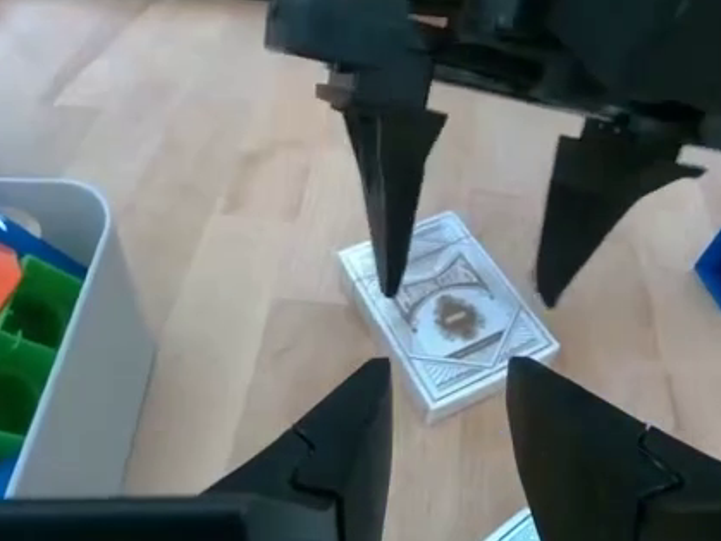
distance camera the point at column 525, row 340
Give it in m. ~0.244m
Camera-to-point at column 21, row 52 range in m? ~0.402m
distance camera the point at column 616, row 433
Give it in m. ~0.070m
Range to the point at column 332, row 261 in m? ~0.289m
